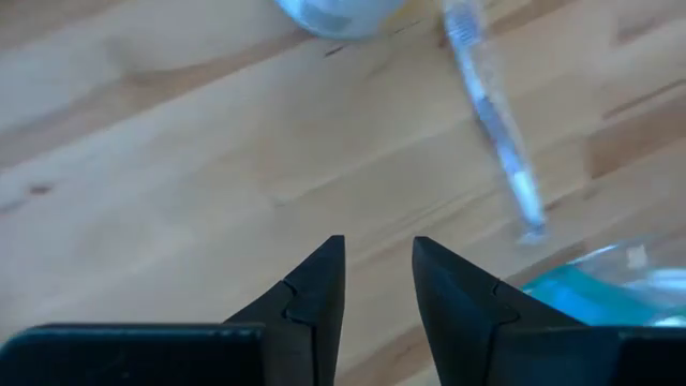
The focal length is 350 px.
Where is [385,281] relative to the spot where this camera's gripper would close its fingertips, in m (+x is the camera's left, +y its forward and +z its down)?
(-0.020, 0.155, 0.046)

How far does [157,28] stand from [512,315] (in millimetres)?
237

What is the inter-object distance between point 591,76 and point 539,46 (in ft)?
0.162

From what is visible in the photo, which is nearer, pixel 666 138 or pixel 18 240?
pixel 18 240

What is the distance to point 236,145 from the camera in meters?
0.227

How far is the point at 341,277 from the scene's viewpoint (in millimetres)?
88

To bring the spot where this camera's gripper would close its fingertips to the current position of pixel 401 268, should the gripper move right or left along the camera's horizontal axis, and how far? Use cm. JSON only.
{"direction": "right", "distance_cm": 3.3}

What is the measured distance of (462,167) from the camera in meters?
0.256

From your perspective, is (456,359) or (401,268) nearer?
(456,359)

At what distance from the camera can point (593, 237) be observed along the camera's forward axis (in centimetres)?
28.6

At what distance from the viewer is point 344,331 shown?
266mm

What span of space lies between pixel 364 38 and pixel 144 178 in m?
0.168

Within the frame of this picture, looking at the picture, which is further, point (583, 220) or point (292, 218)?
point (583, 220)

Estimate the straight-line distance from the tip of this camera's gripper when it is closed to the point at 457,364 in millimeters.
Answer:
42

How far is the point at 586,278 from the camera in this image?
0.282 m

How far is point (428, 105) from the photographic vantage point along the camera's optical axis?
242 mm

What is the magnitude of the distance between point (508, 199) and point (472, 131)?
0.204 ft

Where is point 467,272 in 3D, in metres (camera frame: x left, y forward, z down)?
(-0.028, 0.079, 0.018)

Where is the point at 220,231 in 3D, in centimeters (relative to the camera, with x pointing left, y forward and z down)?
(8.5, 23.6, 2.4)

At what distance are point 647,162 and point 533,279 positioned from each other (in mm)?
133

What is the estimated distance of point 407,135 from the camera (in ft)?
0.802

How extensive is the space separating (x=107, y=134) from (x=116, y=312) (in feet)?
0.392

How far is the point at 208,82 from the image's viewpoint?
0.216 m

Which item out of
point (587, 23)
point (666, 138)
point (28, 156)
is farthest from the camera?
point (666, 138)

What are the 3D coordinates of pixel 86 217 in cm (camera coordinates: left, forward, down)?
(16.5, 21.9, 1.3)

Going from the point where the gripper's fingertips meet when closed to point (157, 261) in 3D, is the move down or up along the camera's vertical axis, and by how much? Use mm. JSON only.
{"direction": "down", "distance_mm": 25}

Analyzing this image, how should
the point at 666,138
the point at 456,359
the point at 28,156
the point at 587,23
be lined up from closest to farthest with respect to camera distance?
the point at 456,359 < the point at 28,156 < the point at 587,23 < the point at 666,138
